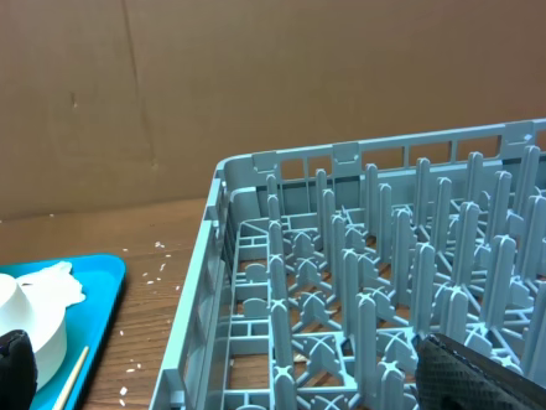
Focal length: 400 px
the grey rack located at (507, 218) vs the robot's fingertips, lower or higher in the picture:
higher
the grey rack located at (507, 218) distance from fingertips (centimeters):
38.5
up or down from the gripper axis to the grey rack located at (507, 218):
down
